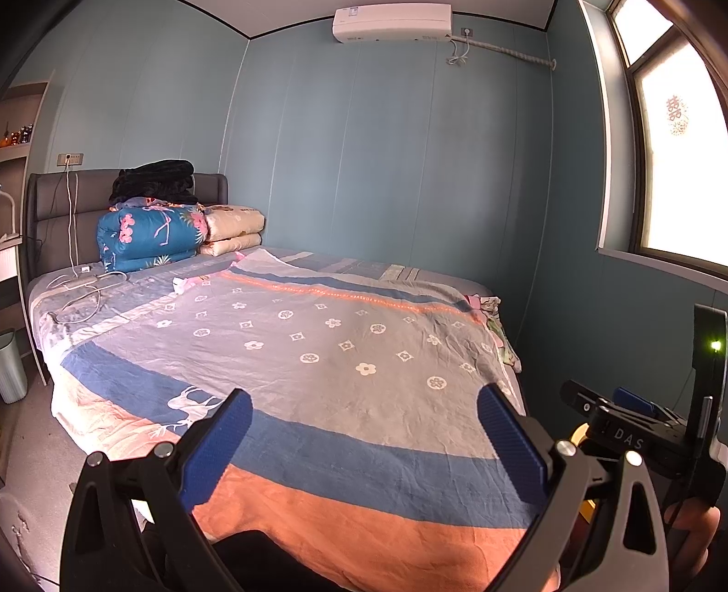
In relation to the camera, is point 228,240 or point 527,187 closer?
point 527,187

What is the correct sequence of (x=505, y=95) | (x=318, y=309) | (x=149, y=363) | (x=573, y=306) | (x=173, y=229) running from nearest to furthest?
(x=149, y=363) → (x=318, y=309) → (x=573, y=306) → (x=173, y=229) → (x=505, y=95)

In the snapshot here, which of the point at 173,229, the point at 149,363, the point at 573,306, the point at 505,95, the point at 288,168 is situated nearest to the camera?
the point at 149,363

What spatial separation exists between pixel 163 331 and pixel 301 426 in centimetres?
51.7

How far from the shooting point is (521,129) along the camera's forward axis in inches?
56.70

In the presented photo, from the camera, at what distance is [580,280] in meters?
0.974

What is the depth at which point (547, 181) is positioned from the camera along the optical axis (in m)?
1.473

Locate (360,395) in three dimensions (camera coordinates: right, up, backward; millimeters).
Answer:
(-7, -191, -520)

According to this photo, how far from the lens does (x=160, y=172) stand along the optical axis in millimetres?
1209

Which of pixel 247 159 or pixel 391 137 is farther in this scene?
pixel 247 159

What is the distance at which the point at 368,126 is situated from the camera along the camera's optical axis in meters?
1.772

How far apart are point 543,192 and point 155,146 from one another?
2.847 meters

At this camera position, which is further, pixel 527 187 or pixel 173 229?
pixel 527 187

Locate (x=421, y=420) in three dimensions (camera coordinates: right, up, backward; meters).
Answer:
(0.102, -0.221, -0.460)

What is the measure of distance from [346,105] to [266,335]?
6.155 ft

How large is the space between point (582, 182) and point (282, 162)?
2085 millimetres

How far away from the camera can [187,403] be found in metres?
0.392

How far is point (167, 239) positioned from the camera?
123.6cm

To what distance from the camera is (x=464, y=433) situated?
43.0cm

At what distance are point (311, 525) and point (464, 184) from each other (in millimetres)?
1887

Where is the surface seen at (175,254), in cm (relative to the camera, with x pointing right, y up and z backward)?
(-111.6, 26.2, -139.8)

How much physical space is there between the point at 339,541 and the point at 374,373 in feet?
1.311

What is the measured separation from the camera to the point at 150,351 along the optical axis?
1.716ft
